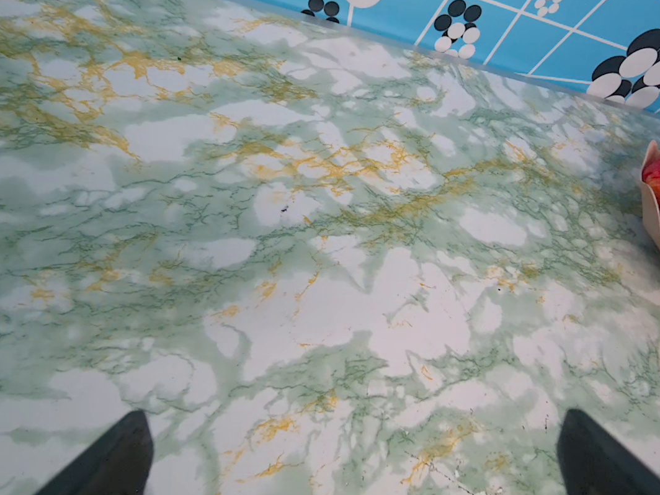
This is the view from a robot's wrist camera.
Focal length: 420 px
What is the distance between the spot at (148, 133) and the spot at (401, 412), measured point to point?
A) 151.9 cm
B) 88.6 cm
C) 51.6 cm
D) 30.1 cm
D
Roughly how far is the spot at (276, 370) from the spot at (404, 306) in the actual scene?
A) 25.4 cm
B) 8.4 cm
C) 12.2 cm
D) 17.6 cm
C
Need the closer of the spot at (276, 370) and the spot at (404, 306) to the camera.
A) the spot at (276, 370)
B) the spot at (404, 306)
A
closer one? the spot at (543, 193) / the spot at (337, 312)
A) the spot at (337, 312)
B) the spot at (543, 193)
A
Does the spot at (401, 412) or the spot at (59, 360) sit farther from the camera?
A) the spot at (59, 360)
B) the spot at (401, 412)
B
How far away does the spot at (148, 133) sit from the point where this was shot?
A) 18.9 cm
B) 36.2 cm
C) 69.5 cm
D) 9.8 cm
B
